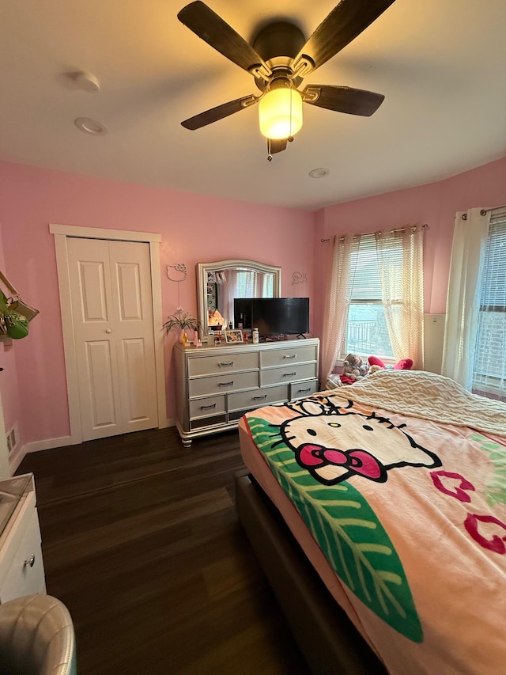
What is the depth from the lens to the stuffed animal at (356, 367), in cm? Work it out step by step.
Edge pixels: (354, 354), (354, 381)
Physical size across the line of sight ≈ 31.2 cm
Apparent size = 381 - 354 = 27 px
Focal length ≈ 270 px
Distance from the camera = focal length × physical size / apparent size = 270 × 31.2 / 27 = 312.0 cm
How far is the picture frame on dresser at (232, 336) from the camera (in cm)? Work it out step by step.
Edge pixels: (223, 335), (243, 334)
Physical size across the line of sight ≈ 23.3 cm
Apparent size = √((243 - 223)² + (335 - 334)²) = 20 px
Distance from the camera = focal length × physical size / apparent size = 270 × 23.3 / 20 = 314.6 cm
